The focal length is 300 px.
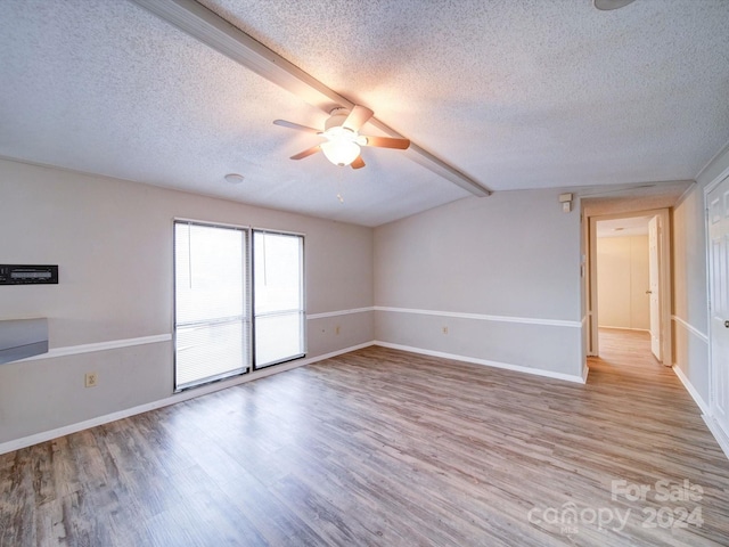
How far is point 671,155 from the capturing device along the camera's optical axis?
2691 millimetres

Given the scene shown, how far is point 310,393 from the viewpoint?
11.8 ft

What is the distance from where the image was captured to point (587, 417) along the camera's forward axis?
2.93 m

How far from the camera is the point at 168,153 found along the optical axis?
8.64 feet

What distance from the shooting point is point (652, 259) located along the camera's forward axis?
485 centimetres

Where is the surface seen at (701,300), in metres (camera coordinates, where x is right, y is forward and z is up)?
(3.42, 3.05, -0.27)

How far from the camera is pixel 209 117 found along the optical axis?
2207 mm

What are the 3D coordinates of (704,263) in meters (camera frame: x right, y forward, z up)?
(3.34, 2.95, 0.10)

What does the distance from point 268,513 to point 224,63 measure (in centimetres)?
265

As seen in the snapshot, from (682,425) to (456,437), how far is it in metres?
2.12

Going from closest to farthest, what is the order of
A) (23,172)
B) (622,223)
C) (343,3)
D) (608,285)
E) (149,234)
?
(343,3) < (23,172) < (149,234) < (622,223) < (608,285)

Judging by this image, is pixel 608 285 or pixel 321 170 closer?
pixel 321 170

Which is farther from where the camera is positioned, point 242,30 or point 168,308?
point 168,308

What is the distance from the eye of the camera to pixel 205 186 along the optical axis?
340 centimetres

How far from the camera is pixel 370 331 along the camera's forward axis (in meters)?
6.08

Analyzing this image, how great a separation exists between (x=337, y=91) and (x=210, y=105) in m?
0.89

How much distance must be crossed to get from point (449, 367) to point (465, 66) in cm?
395

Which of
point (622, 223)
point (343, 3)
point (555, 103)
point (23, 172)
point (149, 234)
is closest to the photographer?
point (343, 3)

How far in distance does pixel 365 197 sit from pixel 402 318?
2.50 metres

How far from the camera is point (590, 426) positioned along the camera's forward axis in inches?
109

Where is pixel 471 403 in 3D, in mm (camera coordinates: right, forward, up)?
(1168, 3289, -1430)

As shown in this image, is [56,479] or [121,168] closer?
[56,479]

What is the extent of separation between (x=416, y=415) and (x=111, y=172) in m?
3.83
